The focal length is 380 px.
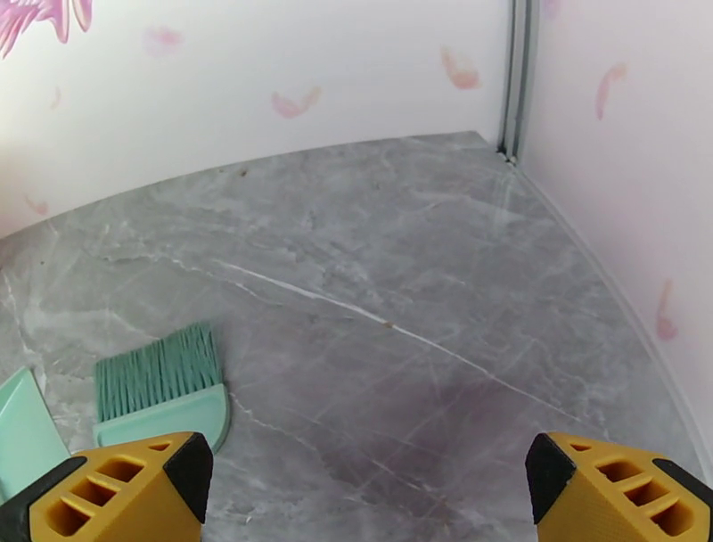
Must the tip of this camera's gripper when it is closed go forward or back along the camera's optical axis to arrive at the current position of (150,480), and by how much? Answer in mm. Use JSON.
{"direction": "back", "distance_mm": 28}

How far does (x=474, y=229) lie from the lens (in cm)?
35.2

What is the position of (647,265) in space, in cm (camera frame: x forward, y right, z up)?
(29.6, 28.3, 0.7)

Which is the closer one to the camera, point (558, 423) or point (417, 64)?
point (558, 423)

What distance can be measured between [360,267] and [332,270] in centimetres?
2.4

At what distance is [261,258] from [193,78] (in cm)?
27.3

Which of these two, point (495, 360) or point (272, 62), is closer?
point (495, 360)

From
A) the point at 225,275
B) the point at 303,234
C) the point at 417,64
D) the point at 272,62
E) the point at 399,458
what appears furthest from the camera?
the point at 417,64

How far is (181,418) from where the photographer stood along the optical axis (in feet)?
0.714

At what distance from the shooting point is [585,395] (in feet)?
0.714

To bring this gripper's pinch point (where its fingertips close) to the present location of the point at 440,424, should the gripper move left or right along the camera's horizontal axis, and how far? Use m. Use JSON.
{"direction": "right", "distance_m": 0.044}

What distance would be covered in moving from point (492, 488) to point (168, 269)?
1.105ft

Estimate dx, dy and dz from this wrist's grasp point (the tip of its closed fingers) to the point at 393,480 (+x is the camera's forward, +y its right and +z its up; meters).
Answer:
(0.104, 0.013, -0.072)

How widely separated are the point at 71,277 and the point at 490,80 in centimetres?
61.1

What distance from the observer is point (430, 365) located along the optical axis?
250mm

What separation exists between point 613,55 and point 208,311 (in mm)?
468

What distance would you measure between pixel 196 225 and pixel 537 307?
1.155 ft

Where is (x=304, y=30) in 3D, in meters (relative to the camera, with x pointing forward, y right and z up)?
(0.384, -0.076, 0.295)

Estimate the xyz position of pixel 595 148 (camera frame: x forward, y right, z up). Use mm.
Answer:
(346, 259, 139)

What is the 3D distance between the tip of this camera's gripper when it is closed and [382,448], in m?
0.133

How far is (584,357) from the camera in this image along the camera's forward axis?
239 millimetres

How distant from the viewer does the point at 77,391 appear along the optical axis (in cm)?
23.3

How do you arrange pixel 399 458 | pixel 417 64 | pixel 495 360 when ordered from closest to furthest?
pixel 399 458 → pixel 495 360 → pixel 417 64

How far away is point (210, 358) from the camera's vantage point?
0.846 feet

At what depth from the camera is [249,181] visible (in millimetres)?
446

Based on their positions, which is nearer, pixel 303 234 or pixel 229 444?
pixel 229 444

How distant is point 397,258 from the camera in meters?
0.327
